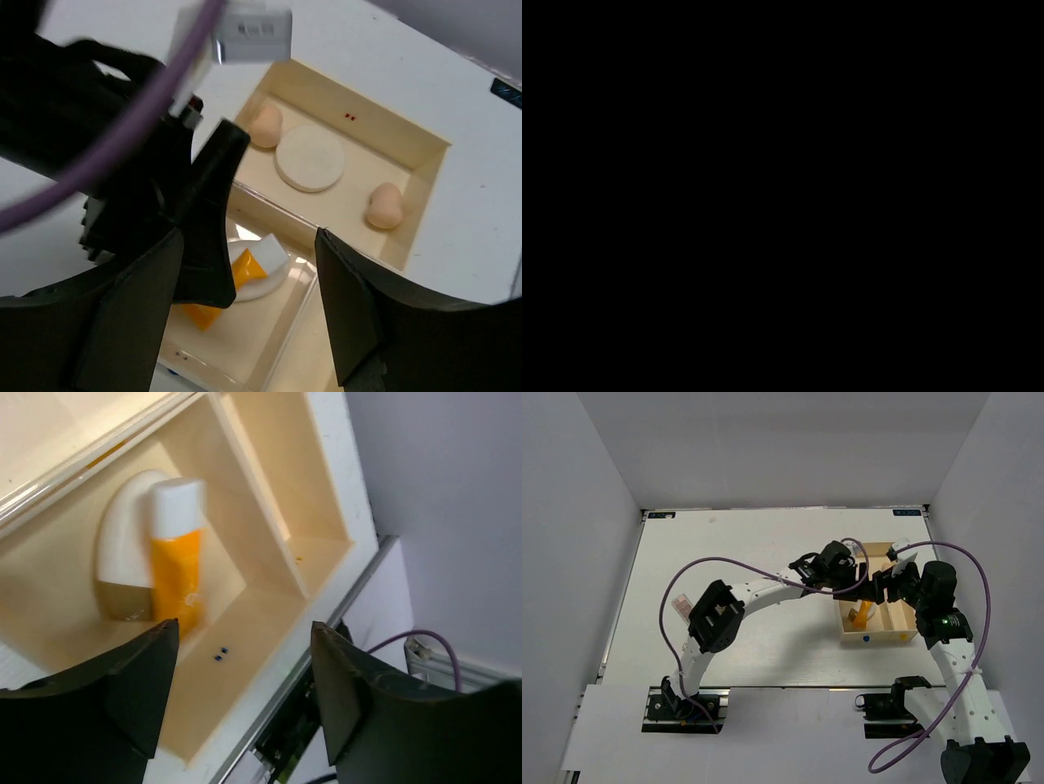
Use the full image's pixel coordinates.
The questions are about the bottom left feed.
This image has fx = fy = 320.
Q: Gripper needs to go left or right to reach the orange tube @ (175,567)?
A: Left, I think.
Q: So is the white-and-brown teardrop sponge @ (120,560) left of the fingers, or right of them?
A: left
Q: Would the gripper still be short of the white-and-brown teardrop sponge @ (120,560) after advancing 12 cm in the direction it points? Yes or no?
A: no
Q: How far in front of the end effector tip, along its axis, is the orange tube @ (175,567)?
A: Approx. 4.6 cm.
